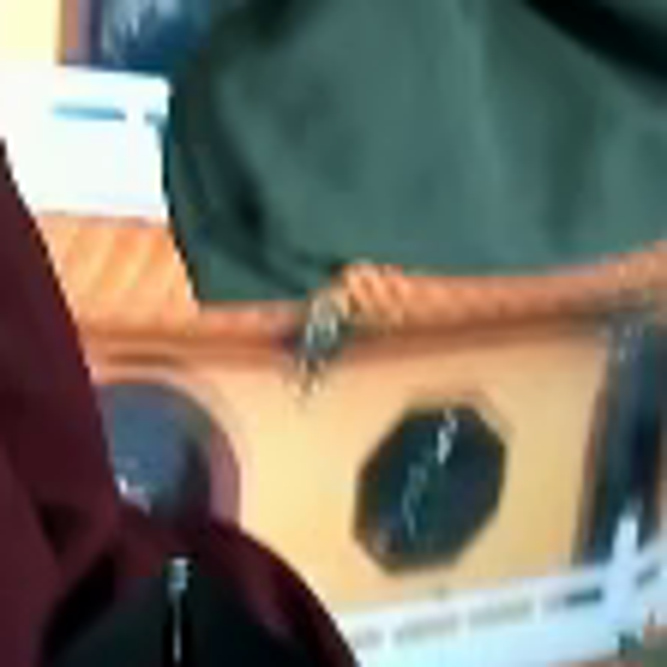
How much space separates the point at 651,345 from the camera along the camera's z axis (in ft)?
1.206

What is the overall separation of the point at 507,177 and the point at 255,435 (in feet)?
0.272

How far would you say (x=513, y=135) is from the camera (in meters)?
0.335

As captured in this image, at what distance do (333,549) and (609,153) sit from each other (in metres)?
0.114

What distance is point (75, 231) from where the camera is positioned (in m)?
0.320

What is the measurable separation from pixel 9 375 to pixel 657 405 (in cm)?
17.0

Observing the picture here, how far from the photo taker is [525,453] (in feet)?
1.194

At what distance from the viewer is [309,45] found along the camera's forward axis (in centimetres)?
31.4

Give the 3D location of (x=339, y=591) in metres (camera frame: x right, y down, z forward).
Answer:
(0.002, 0.064, 0.356)

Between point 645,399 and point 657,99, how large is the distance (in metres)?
0.074

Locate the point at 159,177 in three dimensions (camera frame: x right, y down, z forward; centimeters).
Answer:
(-3.9, -3.5, 32.5)

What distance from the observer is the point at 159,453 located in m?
0.336

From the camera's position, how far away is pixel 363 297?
13.53 inches

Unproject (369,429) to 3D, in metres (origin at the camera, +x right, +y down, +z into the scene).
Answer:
(0.009, 0.023, 0.350)

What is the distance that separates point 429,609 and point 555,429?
0.055 metres

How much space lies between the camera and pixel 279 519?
348 millimetres

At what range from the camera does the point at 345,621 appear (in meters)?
0.359
